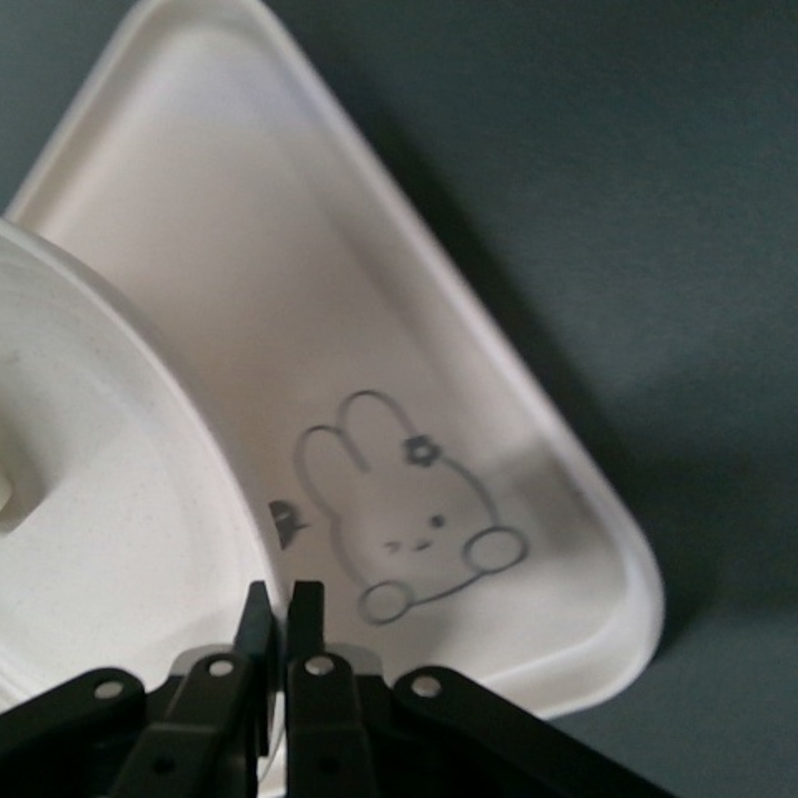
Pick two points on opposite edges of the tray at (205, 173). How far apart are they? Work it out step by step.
Physical span: about 22.7 cm
Edge pixels: (99, 62), (589, 704)
Span in the image = sqrt((589 - 99)^2 + (704 - 62)^2) = 808 px
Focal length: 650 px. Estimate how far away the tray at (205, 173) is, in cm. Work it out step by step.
Distance from the camera = focal length * physical span / span in the image = 650 * 22.7 / 808 = 18.3 cm
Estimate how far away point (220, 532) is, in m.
0.166
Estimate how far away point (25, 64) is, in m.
0.224
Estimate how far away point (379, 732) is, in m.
0.108
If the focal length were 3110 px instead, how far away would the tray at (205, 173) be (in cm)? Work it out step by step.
Distance from the camera = focal length * physical span / span in the image = 3110 * 22.7 / 808 = 87.4 cm
